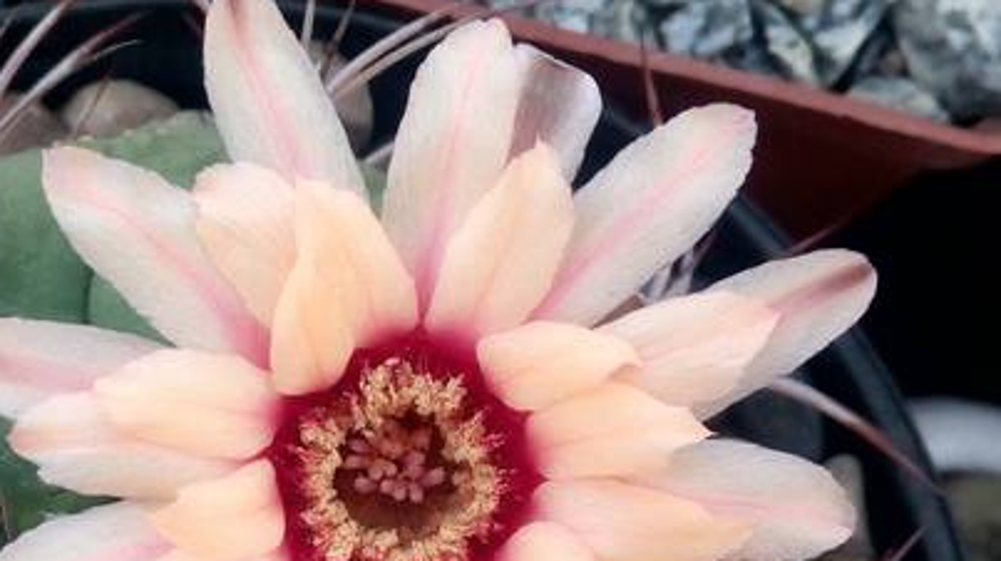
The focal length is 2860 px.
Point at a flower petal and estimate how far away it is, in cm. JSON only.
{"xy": [450, 145], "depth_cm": 17.1}
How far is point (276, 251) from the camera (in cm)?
16.6
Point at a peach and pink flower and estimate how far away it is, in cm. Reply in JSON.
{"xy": [403, 470], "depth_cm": 18.3}
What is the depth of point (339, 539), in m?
0.183
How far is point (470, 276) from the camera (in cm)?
16.9
